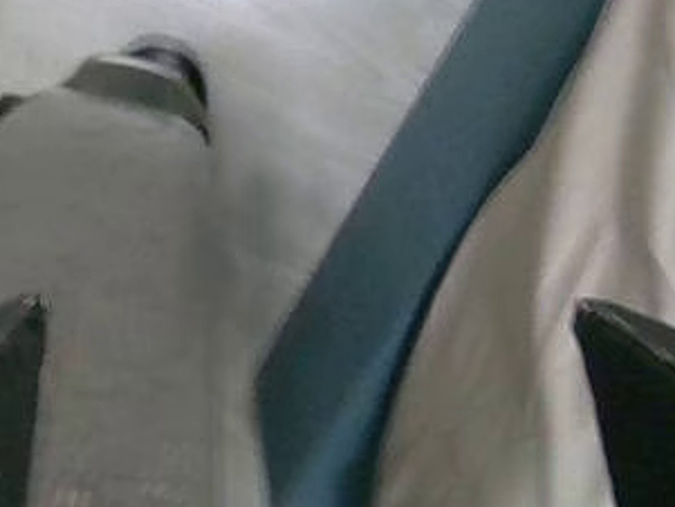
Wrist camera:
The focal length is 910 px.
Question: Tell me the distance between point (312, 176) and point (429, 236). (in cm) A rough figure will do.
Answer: As the crow flies, point (312, 176) to point (429, 236) is 15 cm.

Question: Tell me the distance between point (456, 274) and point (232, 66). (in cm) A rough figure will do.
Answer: As the crow flies, point (456, 274) to point (232, 66) is 26 cm.

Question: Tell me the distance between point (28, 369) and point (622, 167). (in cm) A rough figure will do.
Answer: As the crow flies, point (28, 369) to point (622, 167) is 24 cm.

